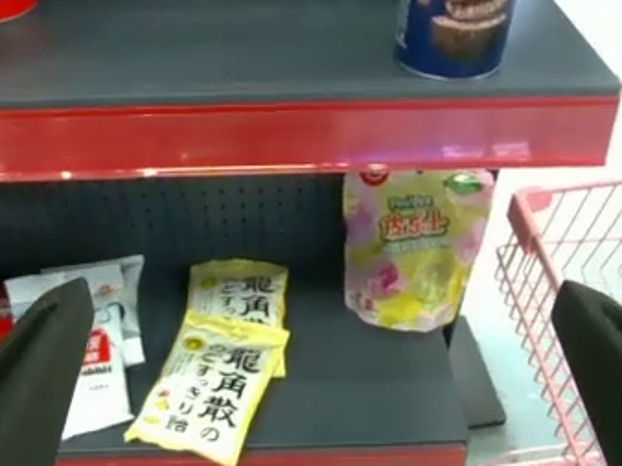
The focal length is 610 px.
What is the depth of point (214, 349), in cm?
73.4
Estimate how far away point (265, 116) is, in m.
0.35
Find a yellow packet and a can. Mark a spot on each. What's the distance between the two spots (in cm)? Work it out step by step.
Yellow packet: pixel (205, 396), depth ≈ 68.6 cm
Can: pixel (453, 19), depth ≈ 33.5 cm
Difference in the image plane ≈ 30.8 cm
Depth difference = 68.6 − 33.5 = 35.1 cm
Total distance = √(difference in the image plane² + depth difference²) = √(30.8² + 35.1²) = 46.7 cm
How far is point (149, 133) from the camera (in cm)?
35.8
